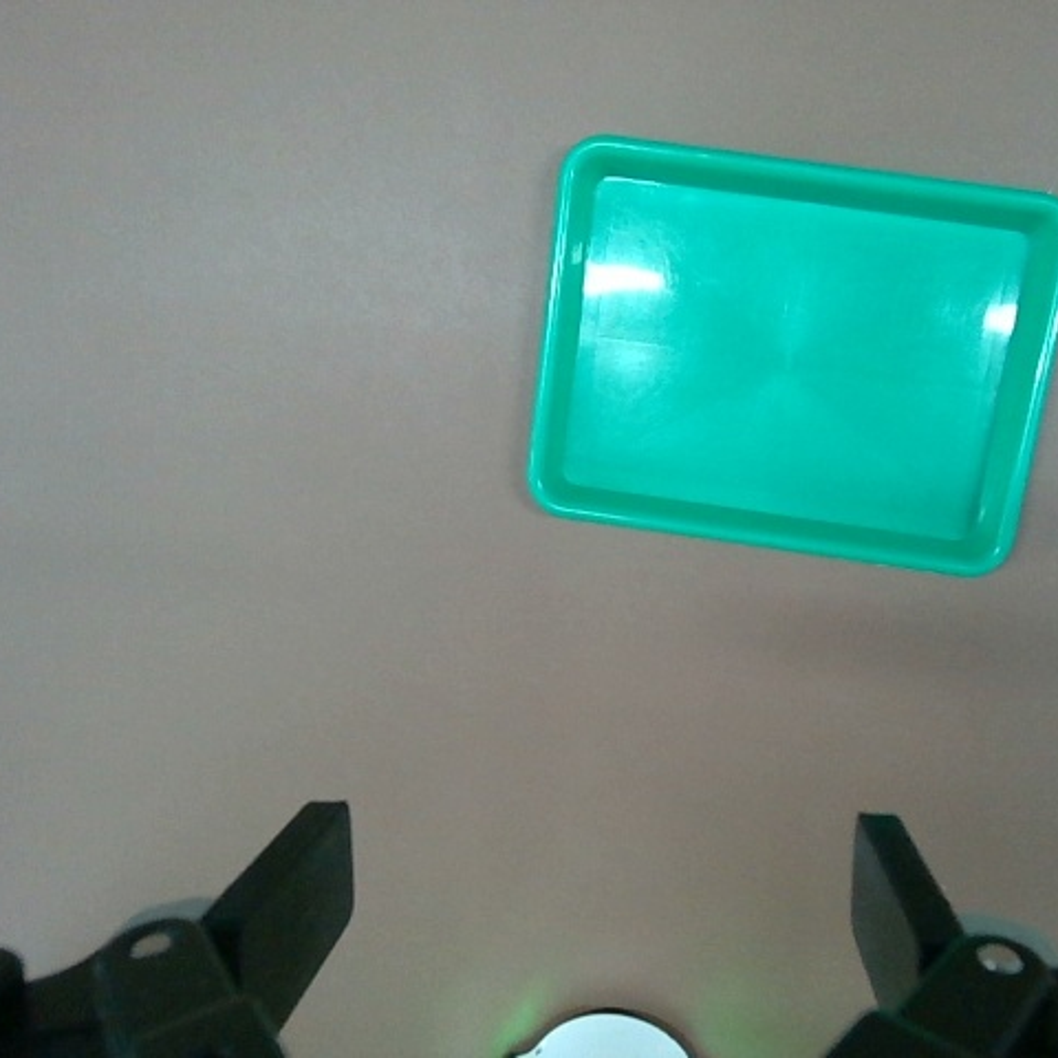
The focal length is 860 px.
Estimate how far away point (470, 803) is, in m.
0.666
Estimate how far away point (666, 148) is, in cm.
54.7
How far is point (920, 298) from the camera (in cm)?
57.7
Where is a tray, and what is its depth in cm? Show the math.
Pixel: (799, 351)
Opposite edges: (546, 324), (1046, 389)
Span in pixels = sqrt((1046 - 546)**2 + (389 - 324)**2) = 504 px
Physical span ~ 33.6 cm
Distance = focal length * physical span / span in pixels = 860 * 33.6 / 504 = 57.3 cm
